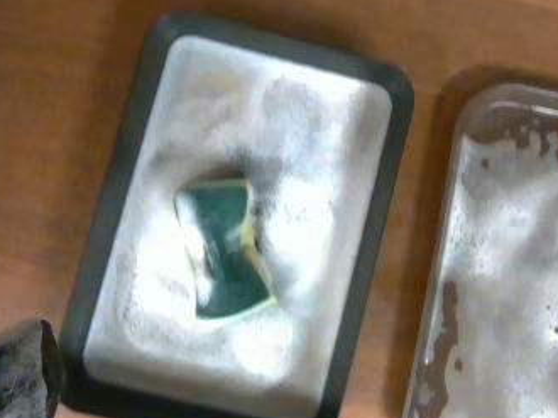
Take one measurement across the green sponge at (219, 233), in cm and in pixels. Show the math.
True span ≈ 9.2 cm
Edge pixels: (209, 181), (237, 315)
Span in the image = √((237 - 209)² + (315 - 181)²) = 137 px
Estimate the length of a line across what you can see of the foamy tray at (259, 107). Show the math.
True span ≈ 19.8 cm
Edge pixels: (100, 203), (372, 269)
Span in the image = √((372 - 100)² + (269 - 203)²) = 280 px
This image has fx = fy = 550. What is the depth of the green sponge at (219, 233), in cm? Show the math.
Distance = focal length · true span / span in the image = 550 · 9.2 / 137 = 36.9 cm
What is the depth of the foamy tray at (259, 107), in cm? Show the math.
Distance = focal length · true span / span in the image = 550 · 19.8 / 280 = 38.9 cm
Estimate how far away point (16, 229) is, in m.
0.390
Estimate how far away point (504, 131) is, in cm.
42.5
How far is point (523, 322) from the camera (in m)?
0.414
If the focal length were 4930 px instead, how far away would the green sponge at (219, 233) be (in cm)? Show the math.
Distance = focal length · true span / span in the image = 4930 · 9.2 / 137 = 331.1 cm
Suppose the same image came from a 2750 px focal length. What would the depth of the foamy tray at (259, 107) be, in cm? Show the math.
Distance = focal length · true span / span in the image = 2750 · 19.8 / 280 = 194.5 cm
